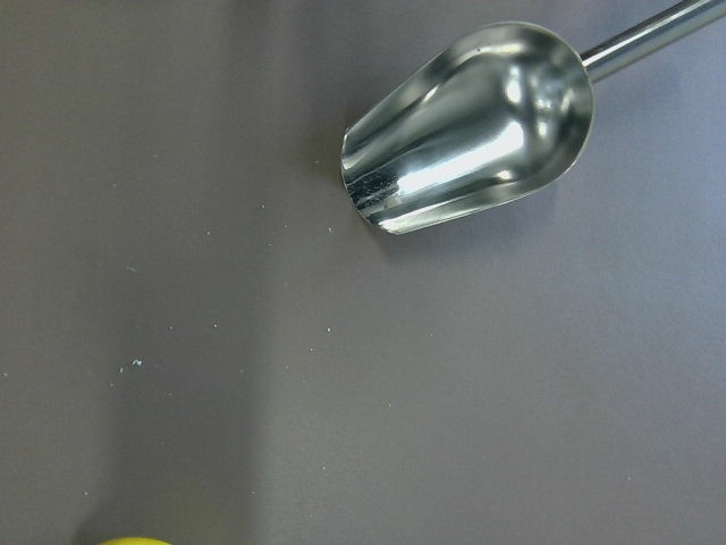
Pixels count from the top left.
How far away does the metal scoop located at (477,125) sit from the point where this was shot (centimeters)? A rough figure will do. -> Roughly 31 centimeters.
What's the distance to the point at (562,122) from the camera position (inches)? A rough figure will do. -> Its depth is about 12 inches.
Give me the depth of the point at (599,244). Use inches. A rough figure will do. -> Its depth is about 13 inches.
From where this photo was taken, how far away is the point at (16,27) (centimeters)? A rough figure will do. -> Around 32 centimeters.
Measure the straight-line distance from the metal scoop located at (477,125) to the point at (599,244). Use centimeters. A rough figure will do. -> roughly 12 centimeters
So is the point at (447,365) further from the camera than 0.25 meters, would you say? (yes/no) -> Yes.
